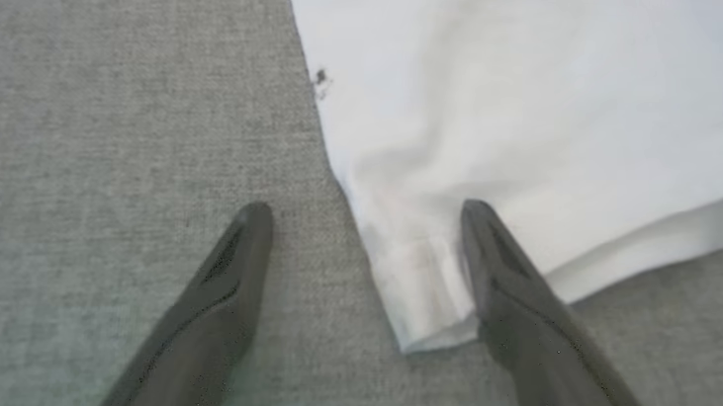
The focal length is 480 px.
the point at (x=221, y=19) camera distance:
12.1 centimetres
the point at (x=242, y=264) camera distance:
8.4 centimetres
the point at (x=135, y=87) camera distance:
11.0 centimetres
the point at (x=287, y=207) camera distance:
10.0 centimetres
